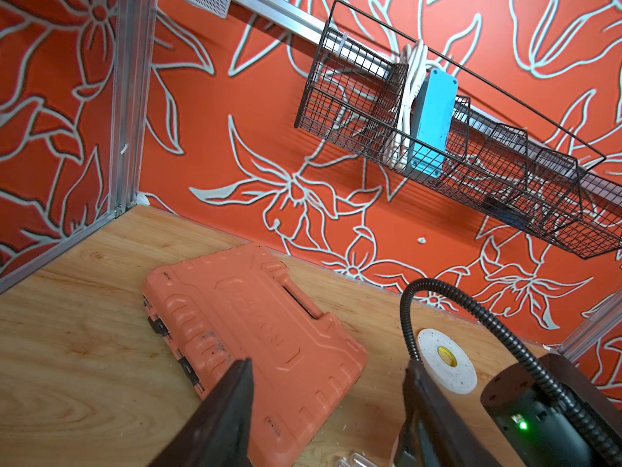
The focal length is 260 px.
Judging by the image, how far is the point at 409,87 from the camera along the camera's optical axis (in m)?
0.356

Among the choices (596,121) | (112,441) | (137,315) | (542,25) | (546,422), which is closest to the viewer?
(546,422)

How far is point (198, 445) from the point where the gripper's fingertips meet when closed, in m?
0.048

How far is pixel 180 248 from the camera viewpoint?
490 millimetres

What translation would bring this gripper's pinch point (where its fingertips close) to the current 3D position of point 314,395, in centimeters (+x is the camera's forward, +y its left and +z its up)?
(19.9, 0.3, -12.0)

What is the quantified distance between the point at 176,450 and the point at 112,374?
32.0 cm

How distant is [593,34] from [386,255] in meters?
0.518

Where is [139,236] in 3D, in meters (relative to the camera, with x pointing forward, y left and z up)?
(0.478, 0.293, -0.004)

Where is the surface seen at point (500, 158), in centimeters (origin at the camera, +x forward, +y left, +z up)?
(49.2, -38.2, 14.2)

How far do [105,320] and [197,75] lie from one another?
37.9 centimetres

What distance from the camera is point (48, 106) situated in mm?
359

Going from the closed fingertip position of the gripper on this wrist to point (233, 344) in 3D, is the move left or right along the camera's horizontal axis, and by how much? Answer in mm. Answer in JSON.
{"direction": "left", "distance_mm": 95}

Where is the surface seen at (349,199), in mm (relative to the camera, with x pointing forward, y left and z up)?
(558, -85, 69)

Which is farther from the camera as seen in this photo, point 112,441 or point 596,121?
point 596,121

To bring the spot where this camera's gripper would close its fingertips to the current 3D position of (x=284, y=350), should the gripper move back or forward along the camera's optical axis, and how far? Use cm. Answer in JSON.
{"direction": "forward", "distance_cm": 23.0}

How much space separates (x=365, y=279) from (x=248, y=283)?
347 millimetres

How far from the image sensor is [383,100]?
1.378 feet

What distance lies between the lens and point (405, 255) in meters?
0.616

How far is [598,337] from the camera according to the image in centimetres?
67.4

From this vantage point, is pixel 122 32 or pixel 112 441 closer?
pixel 112 441

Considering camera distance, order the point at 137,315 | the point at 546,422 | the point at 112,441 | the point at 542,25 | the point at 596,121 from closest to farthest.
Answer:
the point at 546,422 → the point at 112,441 → the point at 137,315 → the point at 542,25 → the point at 596,121

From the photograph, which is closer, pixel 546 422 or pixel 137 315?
pixel 546 422

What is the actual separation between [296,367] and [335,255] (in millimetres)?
331

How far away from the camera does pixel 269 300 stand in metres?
0.384

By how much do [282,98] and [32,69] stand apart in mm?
315

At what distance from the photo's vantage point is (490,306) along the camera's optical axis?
0.677m

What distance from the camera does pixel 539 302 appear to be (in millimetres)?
666
